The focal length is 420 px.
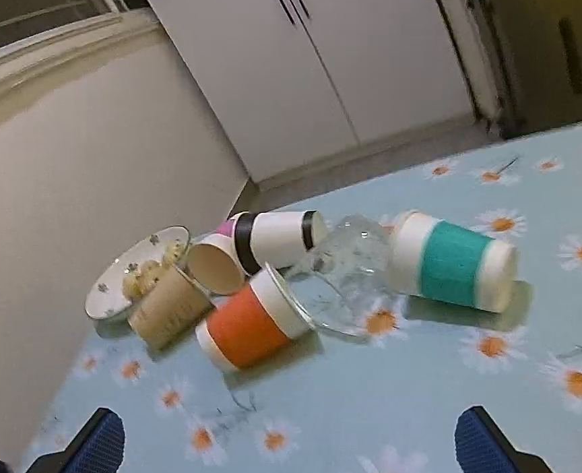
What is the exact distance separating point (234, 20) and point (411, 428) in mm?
1595

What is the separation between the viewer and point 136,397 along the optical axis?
0.409m

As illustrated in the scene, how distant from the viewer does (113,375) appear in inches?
18.31

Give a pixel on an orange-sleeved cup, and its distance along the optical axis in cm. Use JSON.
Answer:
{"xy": [256, 327], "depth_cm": 34.6}

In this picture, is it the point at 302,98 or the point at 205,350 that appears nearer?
the point at 205,350

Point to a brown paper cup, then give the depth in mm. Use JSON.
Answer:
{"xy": [170, 306], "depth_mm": 444}

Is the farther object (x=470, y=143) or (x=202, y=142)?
(x=202, y=142)

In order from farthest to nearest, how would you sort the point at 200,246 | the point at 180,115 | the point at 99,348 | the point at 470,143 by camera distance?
the point at 180,115, the point at 470,143, the point at 99,348, the point at 200,246

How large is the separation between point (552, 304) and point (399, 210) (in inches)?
9.07

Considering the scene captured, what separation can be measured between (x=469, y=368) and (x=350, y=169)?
56.85 inches

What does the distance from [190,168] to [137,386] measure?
1170mm

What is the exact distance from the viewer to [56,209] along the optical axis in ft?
2.942

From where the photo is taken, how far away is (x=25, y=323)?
2.406 ft

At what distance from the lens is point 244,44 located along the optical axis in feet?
4.979

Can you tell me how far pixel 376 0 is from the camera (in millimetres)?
1338

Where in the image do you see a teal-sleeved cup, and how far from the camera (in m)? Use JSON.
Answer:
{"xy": [452, 263], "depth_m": 0.289}

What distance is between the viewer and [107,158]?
43.52 inches

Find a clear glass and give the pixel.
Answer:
(345, 275)

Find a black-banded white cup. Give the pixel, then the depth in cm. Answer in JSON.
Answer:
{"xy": [277, 236], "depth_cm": 44.6}

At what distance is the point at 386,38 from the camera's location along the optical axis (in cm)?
142.1

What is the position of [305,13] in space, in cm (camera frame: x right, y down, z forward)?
(5.6, -85.7, 141.3)

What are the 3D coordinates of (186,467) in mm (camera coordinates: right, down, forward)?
(-89, 192, 301)
